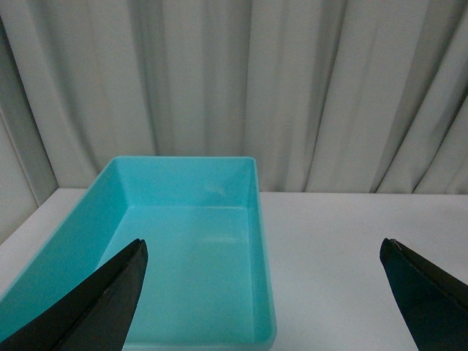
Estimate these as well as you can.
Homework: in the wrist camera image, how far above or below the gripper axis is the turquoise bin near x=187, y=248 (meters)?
Moving 0.244 m down aligns it.
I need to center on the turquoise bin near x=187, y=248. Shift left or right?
From what I can see, left.
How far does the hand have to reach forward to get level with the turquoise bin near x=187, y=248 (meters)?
That'd be 0.257 m.
